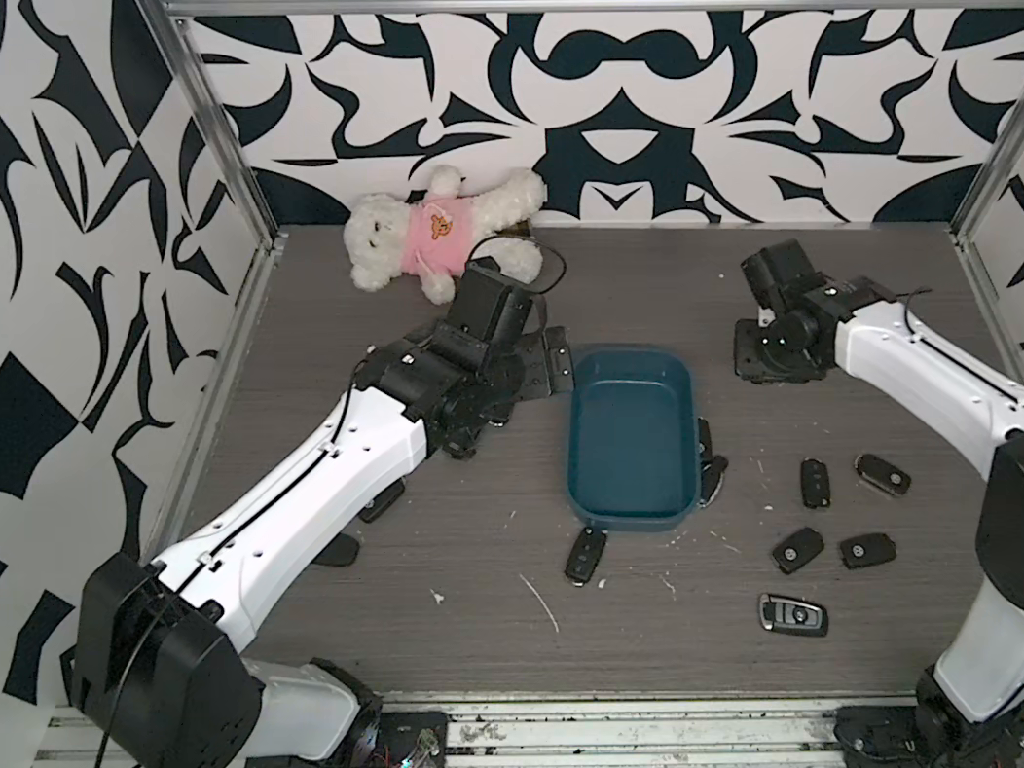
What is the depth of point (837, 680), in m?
0.804
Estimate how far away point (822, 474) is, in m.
0.941
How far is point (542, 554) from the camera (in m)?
0.886
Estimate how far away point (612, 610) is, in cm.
85.5
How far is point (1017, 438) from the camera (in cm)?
49.7
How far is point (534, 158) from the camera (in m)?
1.158
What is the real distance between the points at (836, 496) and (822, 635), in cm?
17.4
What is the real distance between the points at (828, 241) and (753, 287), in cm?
54.0
